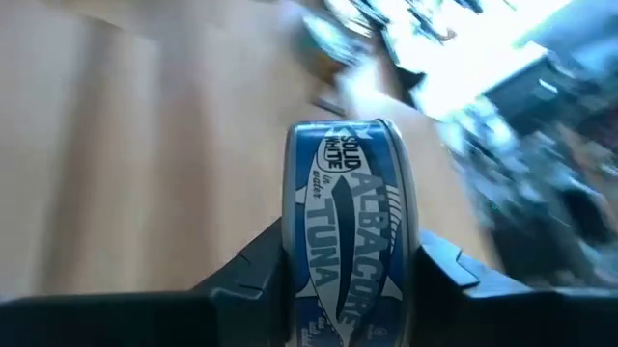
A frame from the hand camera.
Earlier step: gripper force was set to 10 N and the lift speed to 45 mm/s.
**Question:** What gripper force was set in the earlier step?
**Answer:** The gripper force was set to 10 N.

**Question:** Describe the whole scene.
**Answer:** A blue and white can of solid white albacore tuna is held between dark gripper fingers at the bottom of the view. Behind it is a blurry, light brown surface that looks like wood. Bright light and a jumble of blurred objects fill the right side.

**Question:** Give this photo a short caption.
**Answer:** Albacore tuna can in a gripper

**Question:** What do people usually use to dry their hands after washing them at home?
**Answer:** A hand towel

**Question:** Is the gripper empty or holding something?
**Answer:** The gripper is holding something between its dark fingers.

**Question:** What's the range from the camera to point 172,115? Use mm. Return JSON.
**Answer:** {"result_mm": 226}

